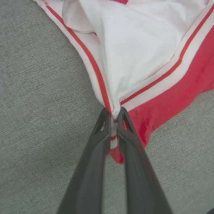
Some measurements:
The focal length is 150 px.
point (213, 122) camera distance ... 15.5 cm
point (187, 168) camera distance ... 15.7 cm
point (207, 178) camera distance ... 16.4 cm
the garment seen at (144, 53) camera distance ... 12.3 cm
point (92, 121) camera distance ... 13.7 cm
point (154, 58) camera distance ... 12.7 cm
